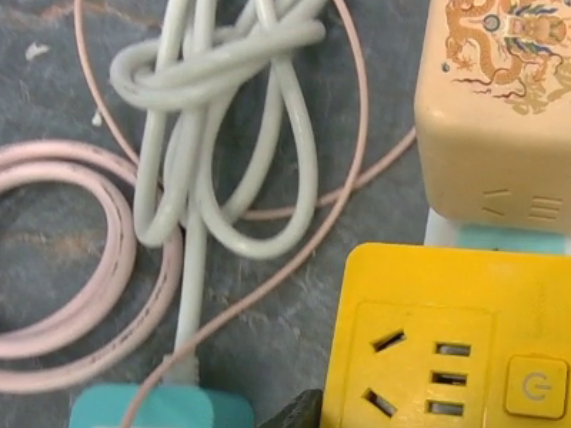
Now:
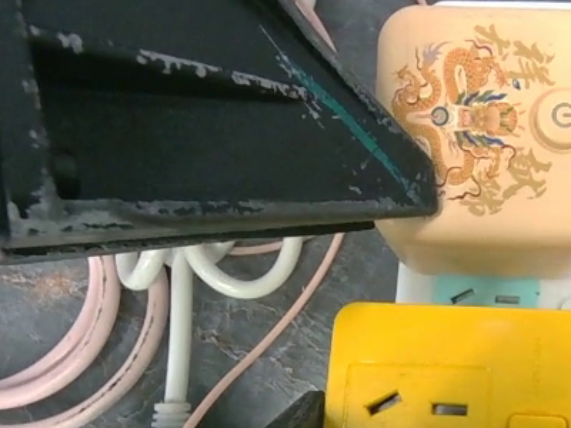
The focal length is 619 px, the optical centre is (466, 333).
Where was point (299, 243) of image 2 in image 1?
[310, 209]
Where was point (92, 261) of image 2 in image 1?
[110, 220]
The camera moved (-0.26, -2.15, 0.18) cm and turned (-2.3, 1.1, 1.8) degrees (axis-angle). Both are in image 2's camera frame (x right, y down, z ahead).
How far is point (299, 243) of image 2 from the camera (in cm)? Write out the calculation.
Same point in image 1: (310, 209)
Lens distortion: small
Without the rotation = (310, 209) rotated by (2.3, -1.1, -1.8) degrees = (292, 187)
Shift in y = 187 - 243 = -56 px
Pixels from centre = 187 - 333 = -146 px
Depth = (focal length * move down - pixels from centre * move ahead) / shift = (619 * (-2.15) - (-146) * 0.18) / (-56) = (-1330.85 - (-26.28)) / (-56) = -1304.57 / (-56) = 23.3 cm
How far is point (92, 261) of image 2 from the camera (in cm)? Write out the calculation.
Same point in image 1: (110, 220)
Lens distortion: small
Without the rotation = (110, 220) rotated by (2.3, -1.1, -1.8) degrees = (87, 204)
Shift in y = 204 - 261 = -57 px
Pixels from centre = 204 - 333 = -129 px
Depth = (focal length * move down - pixels from centre * move ahead) / shift = (619 * (-2.15) - (-129) * 0.18) / (-57) = (-1330.85 - (-23.22)) / (-57) = -1307.63 / (-57) = 22.9 cm
